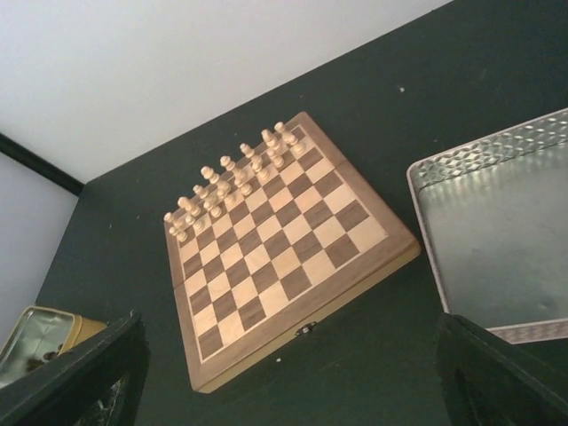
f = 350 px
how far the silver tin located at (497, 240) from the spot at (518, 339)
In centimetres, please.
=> 8.9 cm.
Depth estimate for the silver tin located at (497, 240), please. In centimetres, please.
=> 31.4 cm.
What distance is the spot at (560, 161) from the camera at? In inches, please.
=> 12.6 in.
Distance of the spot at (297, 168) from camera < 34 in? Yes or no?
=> Yes.
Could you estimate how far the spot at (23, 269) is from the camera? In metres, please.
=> 0.779 m.
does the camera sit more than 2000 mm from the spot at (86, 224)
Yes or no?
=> No.
